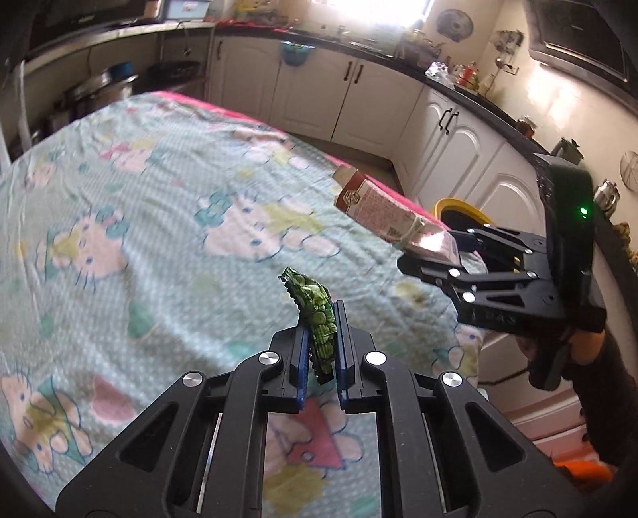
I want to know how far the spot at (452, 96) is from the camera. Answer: 79.9 cm
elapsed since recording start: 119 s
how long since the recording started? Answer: It's been 119 s since the recording started.
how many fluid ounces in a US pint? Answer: 16 fl oz
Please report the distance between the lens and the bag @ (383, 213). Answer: 18.5 cm
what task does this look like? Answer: Someone seems to be using hand-held grippers to pick up and handle small packages over a cloth-covered surface.
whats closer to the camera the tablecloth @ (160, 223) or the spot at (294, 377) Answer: the spot at (294, 377)
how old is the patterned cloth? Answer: Can't tell its age from the photo.
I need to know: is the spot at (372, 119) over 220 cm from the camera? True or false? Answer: false
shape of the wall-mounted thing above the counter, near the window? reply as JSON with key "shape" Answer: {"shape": "round"}
